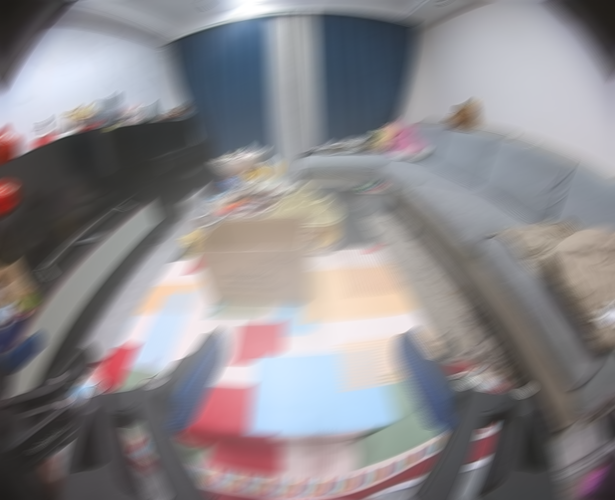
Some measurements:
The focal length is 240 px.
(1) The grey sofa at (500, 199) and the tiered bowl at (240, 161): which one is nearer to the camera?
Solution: tiered bowl
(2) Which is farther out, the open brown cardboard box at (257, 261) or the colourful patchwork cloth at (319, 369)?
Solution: open brown cardboard box
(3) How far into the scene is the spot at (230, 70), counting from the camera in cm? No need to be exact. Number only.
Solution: 197
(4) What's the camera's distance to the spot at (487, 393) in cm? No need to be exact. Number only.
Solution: 6
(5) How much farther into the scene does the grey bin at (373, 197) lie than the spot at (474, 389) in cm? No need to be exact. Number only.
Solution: 180
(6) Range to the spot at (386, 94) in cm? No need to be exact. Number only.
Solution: 223
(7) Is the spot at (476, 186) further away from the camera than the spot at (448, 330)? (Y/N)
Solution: Y
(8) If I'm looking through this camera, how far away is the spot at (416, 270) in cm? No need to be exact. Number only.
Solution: 126
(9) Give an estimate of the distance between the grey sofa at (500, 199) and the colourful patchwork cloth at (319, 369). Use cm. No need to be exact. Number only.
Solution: 155
